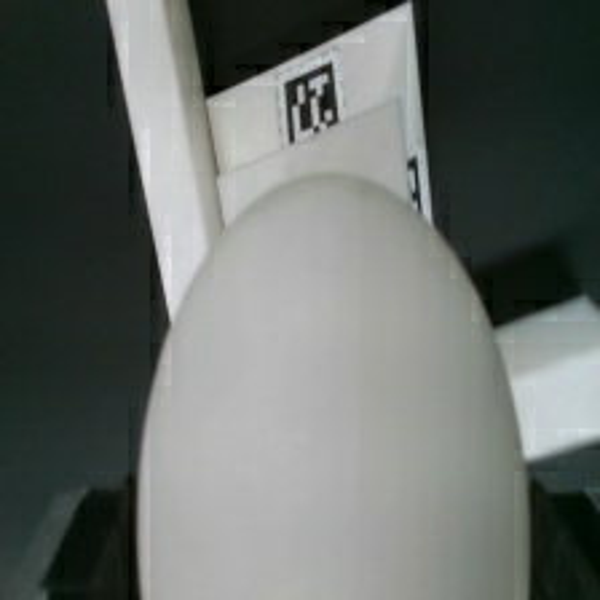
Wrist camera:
<question>please estimate depth for pixel [111, 357]</question>
<answer>Pixel [111, 357] lies at roughly 20.9 cm from the camera.</answer>
<question>Work out how far pixel [403, 180] is from pixel [111, 357].</question>
<answer>Measured point to point, pixel [403, 180] and pixel [111, 357] are 15.4 cm apart.</answer>
<question>pixel [76, 170] further than 50 cm from cam
Return a boolean.</question>
<answer>False</answer>
<question>Along the viewing direction, how far away is pixel [145, 247]?</question>
<answer>The distance between the lens and pixel [145, 247] is 19.8 cm.</answer>
<question>What's the camera depth reading for pixel [403, 180]?</question>
<answer>The distance between the camera and pixel [403, 180] comes out to 12.7 cm.</answer>
<question>Could you estimate how far pixel [231, 178] is from the camera?</question>
<answer>In this image, the depth of pixel [231, 178] is roughly 13.3 cm.</answer>
<question>Work out how far pixel [79, 143] is from the camera's viewpoint.</question>
<answer>Pixel [79, 143] lies at roughly 19.2 cm from the camera.</answer>
<question>What's the z-distance of pixel [127, 162] from the camera?</question>
<answer>The range from the camera to pixel [127, 162] is 19.3 cm.</answer>
